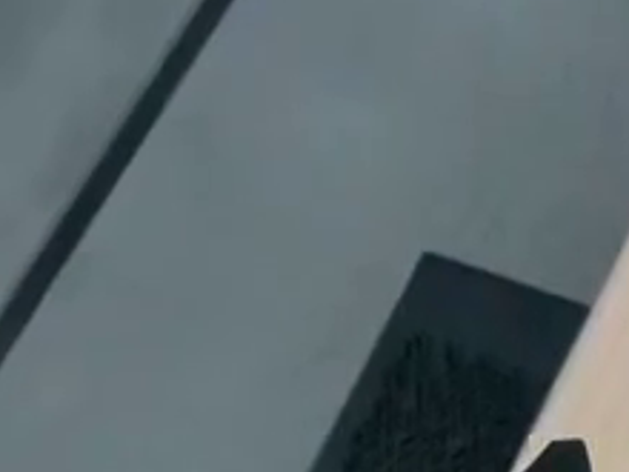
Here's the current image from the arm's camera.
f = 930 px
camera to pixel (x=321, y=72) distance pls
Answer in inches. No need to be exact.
Close to 63 in.
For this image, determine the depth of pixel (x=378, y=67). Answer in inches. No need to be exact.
Looks like 61 in.
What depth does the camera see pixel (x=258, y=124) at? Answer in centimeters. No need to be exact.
About 163 cm from the camera.
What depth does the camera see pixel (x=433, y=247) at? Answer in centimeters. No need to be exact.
I'd estimate 134 cm.
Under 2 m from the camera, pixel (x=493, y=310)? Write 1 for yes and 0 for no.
1
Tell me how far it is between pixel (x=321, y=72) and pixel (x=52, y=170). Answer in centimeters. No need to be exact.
I'd say 54 cm.
